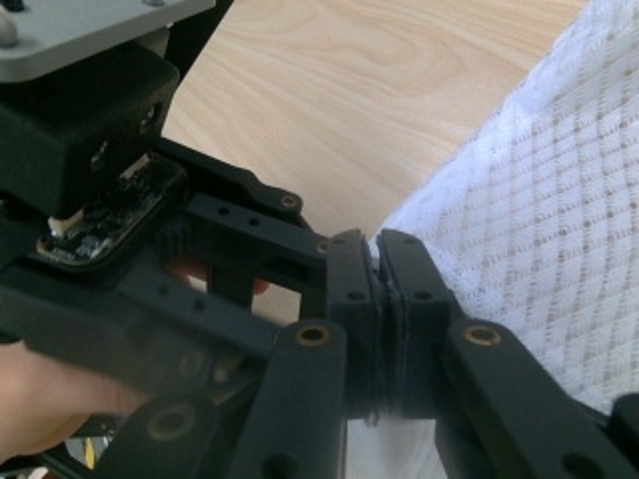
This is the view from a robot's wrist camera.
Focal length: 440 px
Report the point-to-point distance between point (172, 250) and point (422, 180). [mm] 118
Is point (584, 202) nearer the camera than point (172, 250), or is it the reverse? point (172, 250)
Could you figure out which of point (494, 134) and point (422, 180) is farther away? point (422, 180)
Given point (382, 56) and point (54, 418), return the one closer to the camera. point (54, 418)
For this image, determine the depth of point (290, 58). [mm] 277
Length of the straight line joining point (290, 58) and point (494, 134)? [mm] 165
